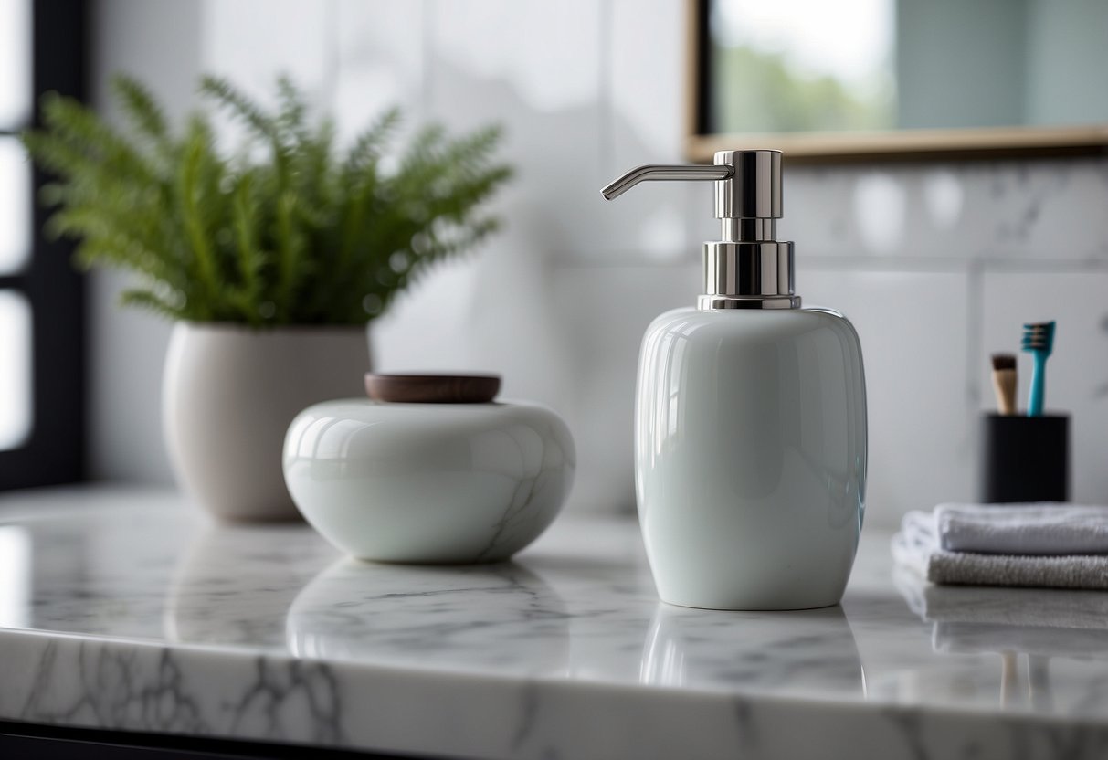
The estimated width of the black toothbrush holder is 5.0 centimetres.
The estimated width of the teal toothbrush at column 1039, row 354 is 1.5 centimetres.
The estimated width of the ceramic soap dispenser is 9.9 centimetres.
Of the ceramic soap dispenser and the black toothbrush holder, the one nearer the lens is the ceramic soap dispenser.
